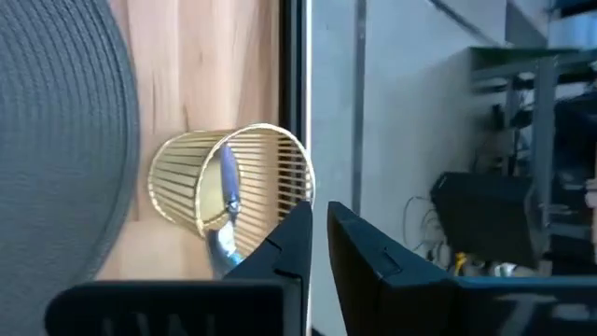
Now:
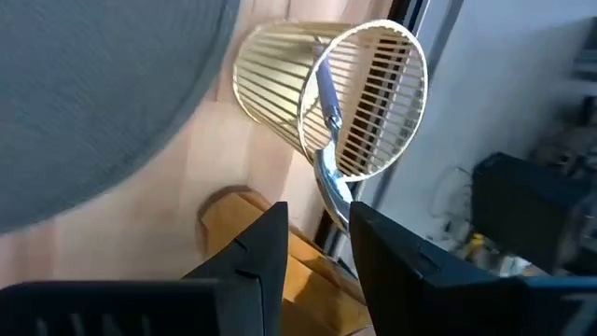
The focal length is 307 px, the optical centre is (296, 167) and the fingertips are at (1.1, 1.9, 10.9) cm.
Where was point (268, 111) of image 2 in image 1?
[180, 213]
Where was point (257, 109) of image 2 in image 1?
[175, 213]
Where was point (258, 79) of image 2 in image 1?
[171, 186]
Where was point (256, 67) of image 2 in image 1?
[168, 175]
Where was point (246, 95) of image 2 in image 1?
[165, 203]
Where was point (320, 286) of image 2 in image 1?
out of view
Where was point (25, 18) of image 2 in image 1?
out of view
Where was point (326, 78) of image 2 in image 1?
[226, 172]
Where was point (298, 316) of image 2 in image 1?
out of view
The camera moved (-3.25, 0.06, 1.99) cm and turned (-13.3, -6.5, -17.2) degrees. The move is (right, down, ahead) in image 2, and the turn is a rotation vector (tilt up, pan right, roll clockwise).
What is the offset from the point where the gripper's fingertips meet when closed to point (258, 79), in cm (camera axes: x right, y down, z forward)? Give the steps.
Match in image 1: (171, 186)
Lens distortion: small
Without the rotation = (171, 186) rotated by (13.3, 6.5, 17.2) degrees = (218, 83)
Parallax in x = 218 − 258 = -40 px
Pixels from centre = 218 − 296 = -78 px
Depth = (focal length × move right − pixels from centre × move ahead) / parallax = (307 × (-3.25) − (-78) × 1.99) / (-40) = (-997.75 − (-155.22)) / (-40) = -842.53 / (-40) = 21.1 cm
Right of the camera = (x − centre x) × depth / focal length = (258 − 296) × 21.1 / 307 = -2.6 cm
Down from the camera = (y − centre y) × depth / focal length = (79 − 167) × 21.1 / 307 = -6.0 cm
From the fingertips = (right, down, depth) − fingertips = (-2.6, -6.0, 21.1) − (1.1, 1.9, 10.9) = (-3.7, -7.9, 10.2) cm
Would closing now pinch that exact spot? no
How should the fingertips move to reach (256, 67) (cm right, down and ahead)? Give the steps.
Match in image 1: (168, 175)
Lens distortion: small
Without the rotation = (168, 175) rotated by (13.3, 6.5, 17.2) degrees = (217, 72)
Parallax in x = 217 − 256 = -39 px
Pixels from centre = 217 − 296 = -79 px
Depth = (focal length × move right − pixels from centre × move ahead) / parallax = (307 × (-3.25) − (-79) × 1.99) / (-39) = (-997.75 − (-157.21)) / (-39) = -840.54 / (-39) = 21.6 cm
Right of the camera = (x − centre x) × depth / focal length = (256 − 296) × 21.6 / 307 = -2.8 cm
Down from the camera = (y − centre y) × depth / focal length = (67 − 167) × 21.6 / 307 = -7.0 cm
From the fingertips = (right, down, depth) − fingertips = (-2.8, -7.0, 21.6) − (1.1, 1.9, 10.9) = (-3.9, -8.9, 10.7) cm
Would closing now pinch that exact spot? no
